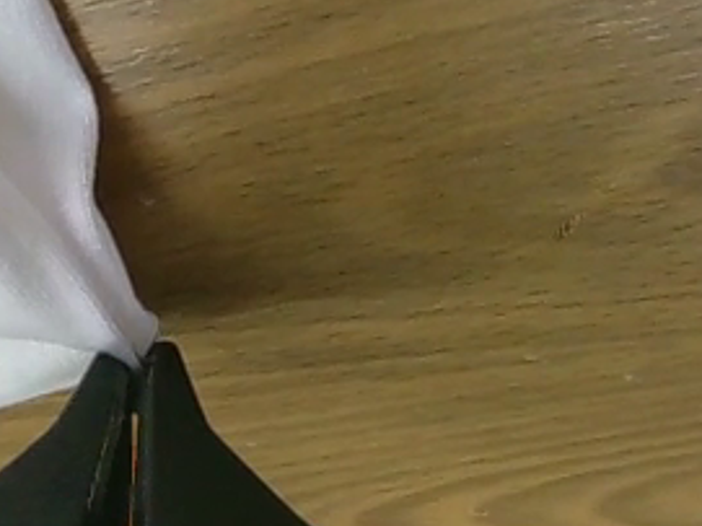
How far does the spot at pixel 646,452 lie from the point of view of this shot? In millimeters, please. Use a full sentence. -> The picture puts the spot at pixel 646,452 at a depth of 170 mm.
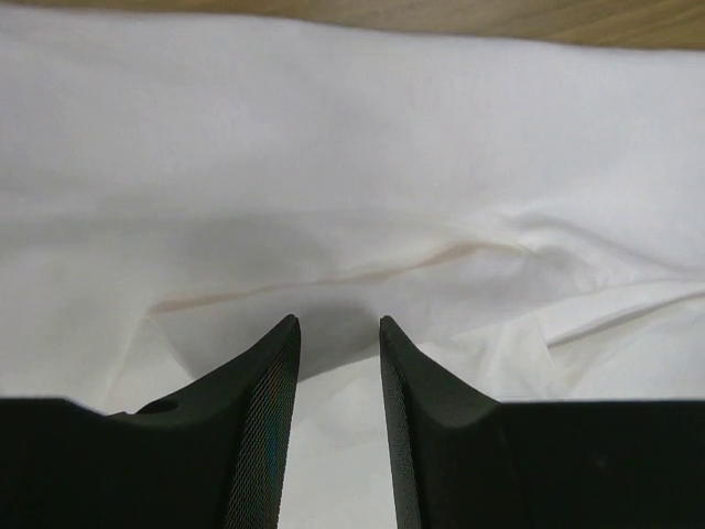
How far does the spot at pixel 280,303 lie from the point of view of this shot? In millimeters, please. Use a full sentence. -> The picture puts the spot at pixel 280,303 at a depth of 176 mm.
